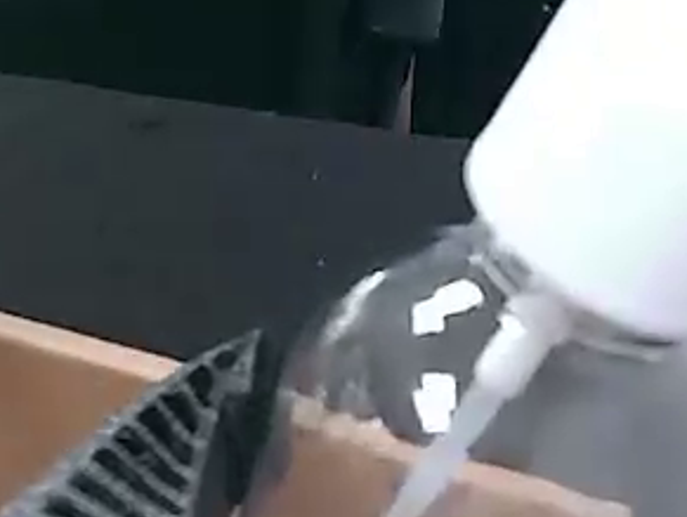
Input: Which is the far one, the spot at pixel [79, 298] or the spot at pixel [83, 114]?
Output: spot at pixel [83, 114]
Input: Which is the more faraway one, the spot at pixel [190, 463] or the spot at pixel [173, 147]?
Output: spot at pixel [173, 147]
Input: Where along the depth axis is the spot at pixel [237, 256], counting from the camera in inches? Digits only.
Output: 10.5
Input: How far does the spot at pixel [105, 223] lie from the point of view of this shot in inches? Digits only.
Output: 10.9
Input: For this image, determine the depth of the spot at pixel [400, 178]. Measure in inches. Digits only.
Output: 11.8
